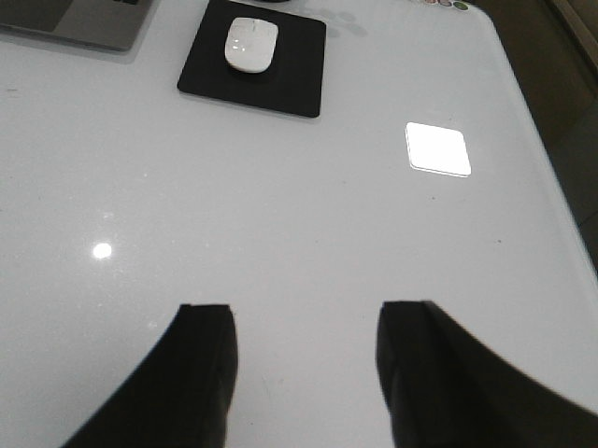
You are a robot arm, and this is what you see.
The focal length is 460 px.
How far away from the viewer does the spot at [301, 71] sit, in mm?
~578mm
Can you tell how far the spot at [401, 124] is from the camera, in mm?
~557mm
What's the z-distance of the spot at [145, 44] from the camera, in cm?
~55.4cm
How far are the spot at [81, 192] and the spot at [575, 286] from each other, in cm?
~47.7cm
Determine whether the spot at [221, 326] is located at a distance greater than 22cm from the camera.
No
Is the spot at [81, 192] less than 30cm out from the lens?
No
